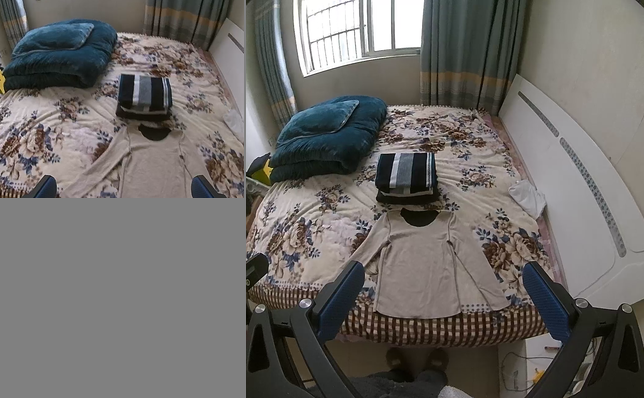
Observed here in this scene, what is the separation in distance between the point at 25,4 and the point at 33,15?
0.186 meters

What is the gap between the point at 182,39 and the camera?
161.0 centimetres

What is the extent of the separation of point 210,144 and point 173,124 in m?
0.230

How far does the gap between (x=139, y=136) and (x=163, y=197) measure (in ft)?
1.008

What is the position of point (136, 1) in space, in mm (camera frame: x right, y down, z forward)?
(138, -1009, 1443)

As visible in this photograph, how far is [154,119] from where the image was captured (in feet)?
2.699

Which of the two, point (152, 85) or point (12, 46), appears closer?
point (152, 85)

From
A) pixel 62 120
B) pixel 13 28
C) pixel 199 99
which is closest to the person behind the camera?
pixel 62 120

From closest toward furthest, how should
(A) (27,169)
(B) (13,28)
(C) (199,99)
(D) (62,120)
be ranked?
(A) (27,169) → (D) (62,120) → (C) (199,99) → (B) (13,28)

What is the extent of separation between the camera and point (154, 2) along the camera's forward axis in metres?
1.356

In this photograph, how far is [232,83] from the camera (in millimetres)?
1058

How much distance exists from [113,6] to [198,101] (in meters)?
1.271

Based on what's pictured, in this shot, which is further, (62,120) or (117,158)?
(62,120)

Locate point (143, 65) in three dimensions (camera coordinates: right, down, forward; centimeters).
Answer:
(15.2, -24.3, 114.0)

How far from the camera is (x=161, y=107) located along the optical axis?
0.785 m

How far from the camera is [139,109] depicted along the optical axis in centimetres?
79.0

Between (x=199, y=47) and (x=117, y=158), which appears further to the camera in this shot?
(x=199, y=47)

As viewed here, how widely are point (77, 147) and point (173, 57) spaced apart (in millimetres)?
983

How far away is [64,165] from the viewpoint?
63.6 centimetres

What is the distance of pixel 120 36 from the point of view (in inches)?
56.74

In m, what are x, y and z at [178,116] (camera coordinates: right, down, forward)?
(0.307, 0.089, 0.851)

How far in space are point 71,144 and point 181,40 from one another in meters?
1.523

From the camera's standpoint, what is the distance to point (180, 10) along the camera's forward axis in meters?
1.364
